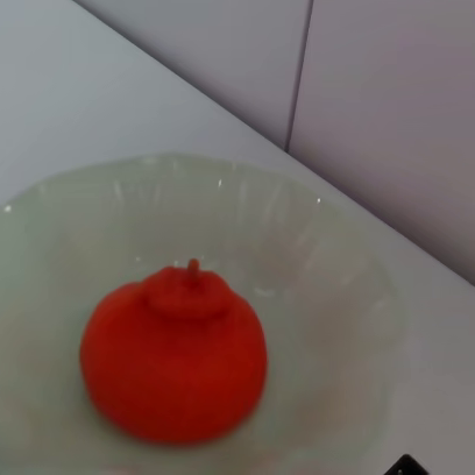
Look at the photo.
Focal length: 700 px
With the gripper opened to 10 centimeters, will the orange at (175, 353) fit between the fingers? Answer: Yep
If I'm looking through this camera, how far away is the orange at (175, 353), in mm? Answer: 311 millimeters
